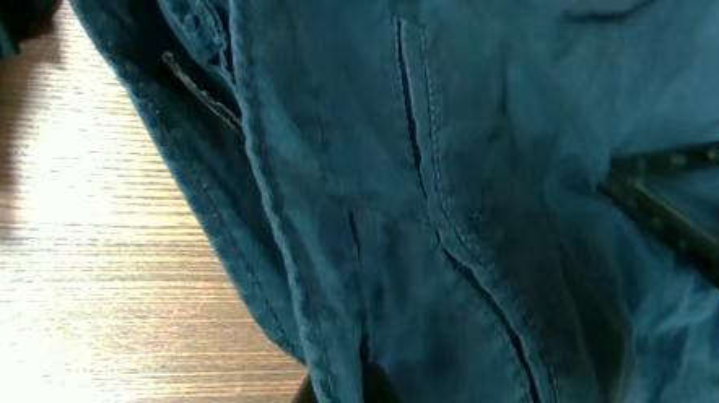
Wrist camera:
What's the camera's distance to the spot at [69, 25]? 0.203 m
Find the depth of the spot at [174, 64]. 0.169 m
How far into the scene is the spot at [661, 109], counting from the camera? 0.241 m
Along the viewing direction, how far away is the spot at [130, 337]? 0.219 m
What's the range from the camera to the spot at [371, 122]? 0.201 m
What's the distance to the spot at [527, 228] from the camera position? 0.229 m
